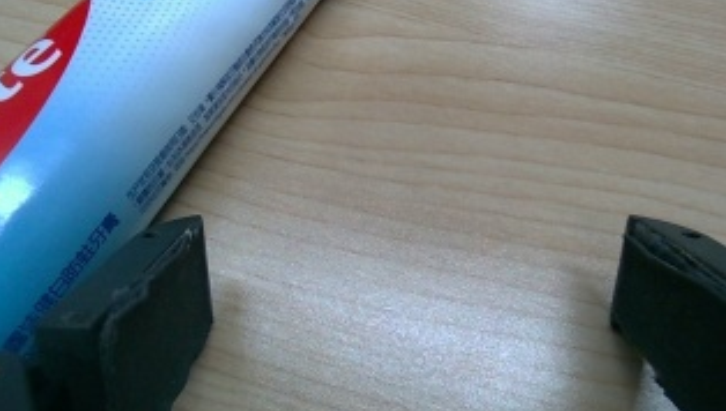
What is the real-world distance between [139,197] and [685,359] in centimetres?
9.7

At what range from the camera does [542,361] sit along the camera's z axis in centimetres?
10.0

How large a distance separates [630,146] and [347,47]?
0.257 ft

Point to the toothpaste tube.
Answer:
[15,155]

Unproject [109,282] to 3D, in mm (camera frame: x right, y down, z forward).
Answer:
(-33, 10, 65)

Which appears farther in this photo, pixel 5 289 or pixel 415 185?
pixel 415 185

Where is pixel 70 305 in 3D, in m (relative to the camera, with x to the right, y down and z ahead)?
(-0.035, 0.012, 0.060)

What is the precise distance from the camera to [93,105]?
93mm

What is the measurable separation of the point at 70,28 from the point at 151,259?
6.2cm

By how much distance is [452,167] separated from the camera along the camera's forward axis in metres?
0.12

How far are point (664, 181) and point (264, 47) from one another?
10.1 centimetres

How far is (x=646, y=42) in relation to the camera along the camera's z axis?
141mm

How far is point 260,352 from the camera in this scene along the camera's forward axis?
101 millimetres

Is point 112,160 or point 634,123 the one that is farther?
point 634,123

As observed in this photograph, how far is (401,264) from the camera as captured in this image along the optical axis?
0.11 metres

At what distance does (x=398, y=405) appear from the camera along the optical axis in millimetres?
96

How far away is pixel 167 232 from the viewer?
0.09 meters

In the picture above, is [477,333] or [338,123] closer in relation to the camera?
[477,333]
